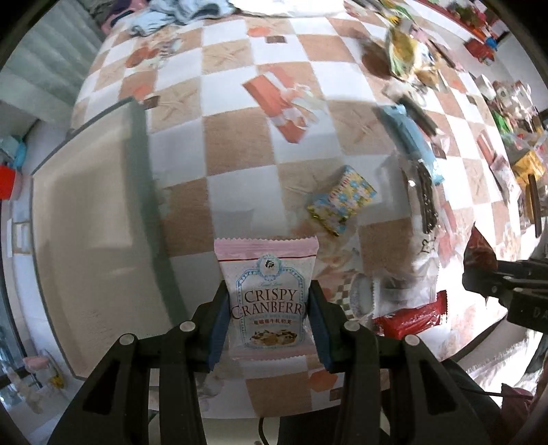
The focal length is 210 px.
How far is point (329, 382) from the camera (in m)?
0.16
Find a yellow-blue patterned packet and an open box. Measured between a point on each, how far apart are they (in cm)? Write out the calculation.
Yellow-blue patterned packet: pixel (343, 198), depth: about 16.4 cm
Open box: pixel (99, 232), depth: about 16.3 cm
Offset across the image: about 23.4 cm
Depth offset = 16.4 - 16.3 = 0.1 cm
Distance = sqrt(offset across the image^2 + depth offset^2) = sqrt(23.4^2 + 0.1^2) = 23.4 cm
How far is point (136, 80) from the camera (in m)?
0.17
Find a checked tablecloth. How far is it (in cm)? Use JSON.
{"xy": [239, 150], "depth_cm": 16.6}
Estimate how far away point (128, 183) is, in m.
0.17
